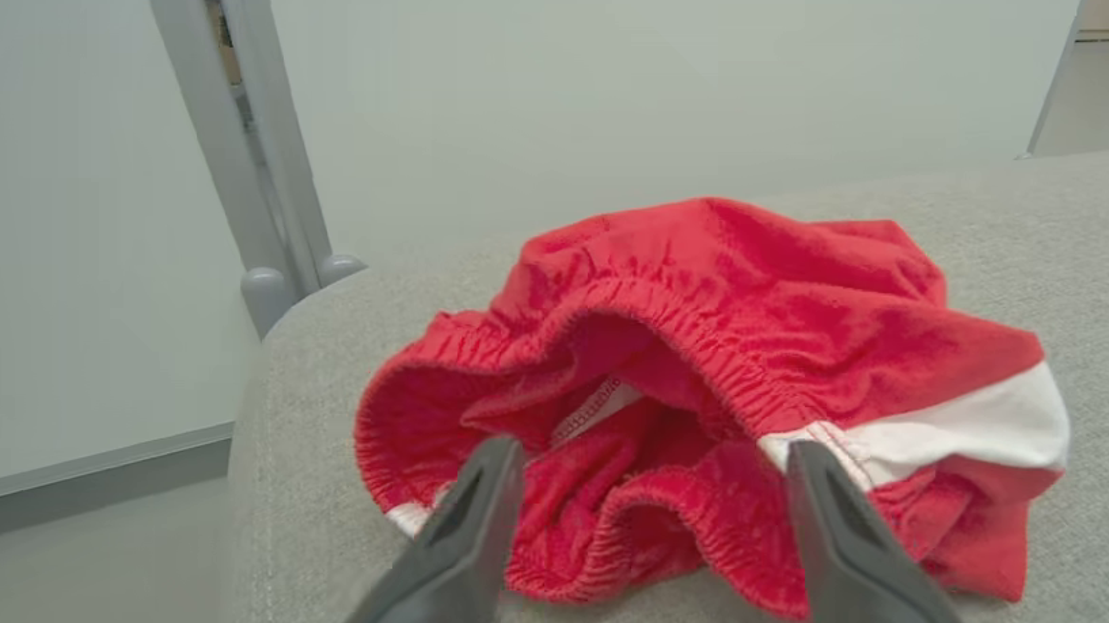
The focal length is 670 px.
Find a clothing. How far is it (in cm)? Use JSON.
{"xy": [706, 329], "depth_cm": 17.4}
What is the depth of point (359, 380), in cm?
30.0
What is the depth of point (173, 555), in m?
0.637
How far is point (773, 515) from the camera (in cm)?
16.7
